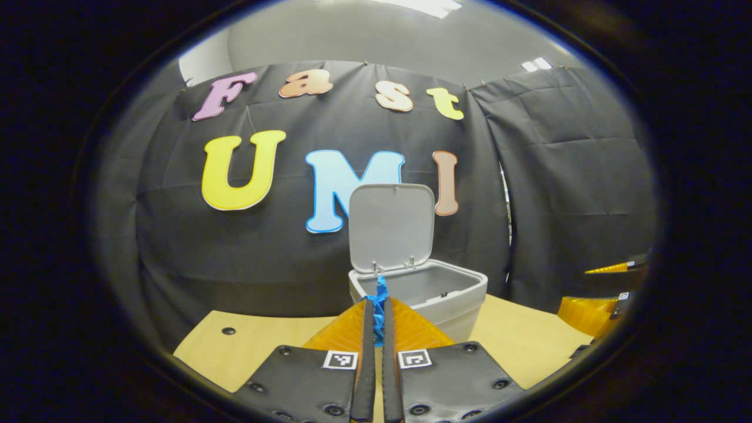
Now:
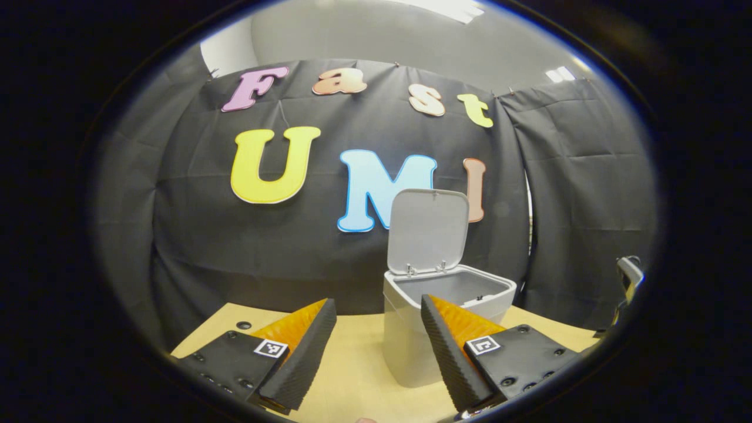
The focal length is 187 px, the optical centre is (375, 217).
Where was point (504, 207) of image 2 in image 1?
[480, 198]
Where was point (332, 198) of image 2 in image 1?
[301, 200]
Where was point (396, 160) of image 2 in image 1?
[362, 158]
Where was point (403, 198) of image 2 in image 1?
[361, 195]
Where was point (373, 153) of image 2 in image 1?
[338, 152]
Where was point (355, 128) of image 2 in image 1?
[321, 129]
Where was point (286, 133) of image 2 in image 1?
[253, 138]
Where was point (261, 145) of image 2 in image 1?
[229, 152]
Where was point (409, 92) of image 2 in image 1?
[376, 89]
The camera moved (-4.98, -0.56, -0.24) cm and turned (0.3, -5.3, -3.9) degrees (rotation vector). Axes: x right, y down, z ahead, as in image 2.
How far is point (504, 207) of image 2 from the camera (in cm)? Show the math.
Match in image 1: (480, 198)
Lens distortion: too large to triangulate
Depth ~ 84.5 cm
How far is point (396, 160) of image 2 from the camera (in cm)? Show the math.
Match in image 1: (362, 158)
Lens distortion: too large to triangulate
Depth ~ 69.9 cm
